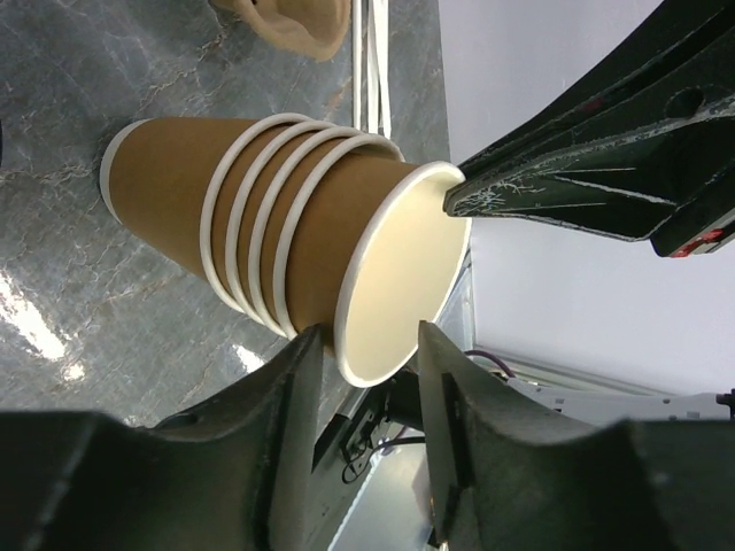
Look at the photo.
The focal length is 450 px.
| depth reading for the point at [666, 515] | 2.9 cm. |
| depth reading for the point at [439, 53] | 52.5 cm. |
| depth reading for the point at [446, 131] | 58.5 cm. |
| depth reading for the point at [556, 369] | 83.4 cm. |
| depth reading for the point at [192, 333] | 28.2 cm. |
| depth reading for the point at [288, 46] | 25.1 cm. |
